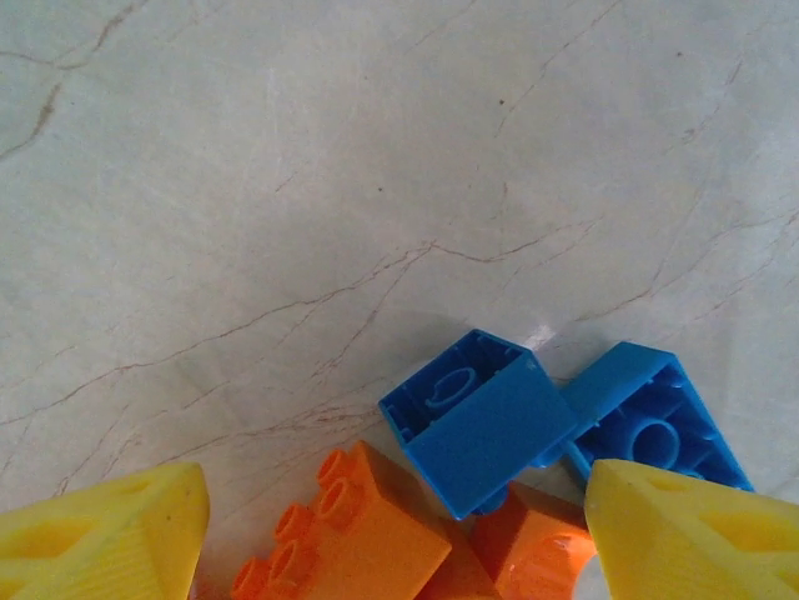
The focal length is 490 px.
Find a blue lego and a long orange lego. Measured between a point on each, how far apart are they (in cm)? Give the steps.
Blue lego: at (481, 415), depth ≈ 9.4 cm
Long orange lego: at (533, 544), depth ≈ 11.3 cm
Difference across the image ≈ 3.8 cm
Depth difference = 11.3 − 9.4 = 1.9 cm
Distance = √(difference across the image² + depth difference²) = √(3.8² + 1.9²) = 4.2 cm
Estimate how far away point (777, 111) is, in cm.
13.6
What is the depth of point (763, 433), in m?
0.14
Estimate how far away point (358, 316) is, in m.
0.12
